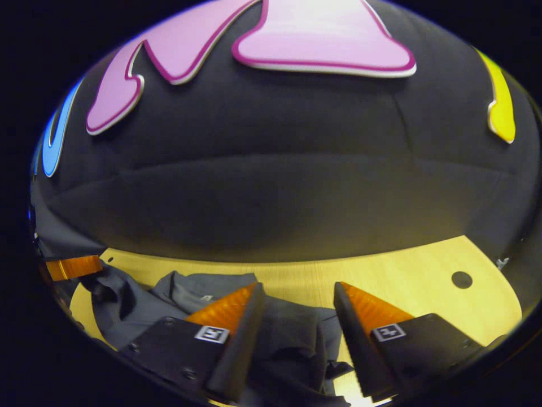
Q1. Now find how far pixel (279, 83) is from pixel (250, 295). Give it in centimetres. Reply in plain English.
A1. A straight line from pixel (250, 295) to pixel (279, 83) would be 18.6 centimetres long.

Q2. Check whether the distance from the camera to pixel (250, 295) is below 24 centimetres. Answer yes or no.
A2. yes

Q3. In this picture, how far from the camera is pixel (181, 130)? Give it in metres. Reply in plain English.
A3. Pixel (181, 130) sits 0.141 metres from the camera.

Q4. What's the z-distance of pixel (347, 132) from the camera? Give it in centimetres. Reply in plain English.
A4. Seen from the camera, pixel (347, 132) lies at a depth of 13.8 centimetres.

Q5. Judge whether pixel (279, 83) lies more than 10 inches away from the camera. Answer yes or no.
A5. no

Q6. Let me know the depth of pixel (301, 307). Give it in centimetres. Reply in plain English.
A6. The camera sees pixel (301, 307) at a depth of 22.6 centimetres.

